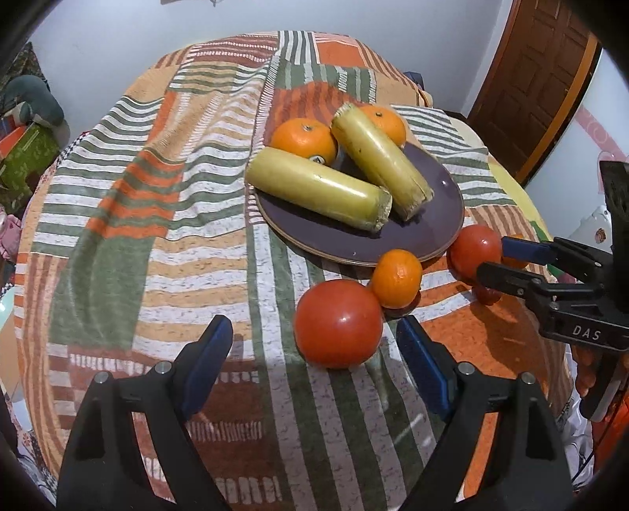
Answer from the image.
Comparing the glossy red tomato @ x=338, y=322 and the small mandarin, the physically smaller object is the small mandarin.
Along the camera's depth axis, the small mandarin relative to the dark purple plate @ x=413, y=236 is closer.
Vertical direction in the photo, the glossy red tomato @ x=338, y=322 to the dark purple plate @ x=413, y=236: up.
